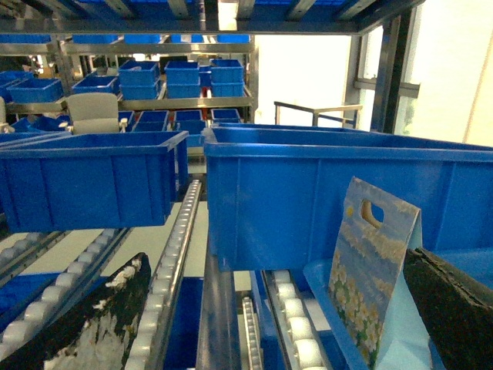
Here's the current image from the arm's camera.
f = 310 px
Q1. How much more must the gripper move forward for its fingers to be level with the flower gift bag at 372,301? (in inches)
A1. The flower gift bag at 372,301: 4.5 in.

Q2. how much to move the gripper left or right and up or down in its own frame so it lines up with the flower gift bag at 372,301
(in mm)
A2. You'd move 97 mm to the right and 156 mm down.

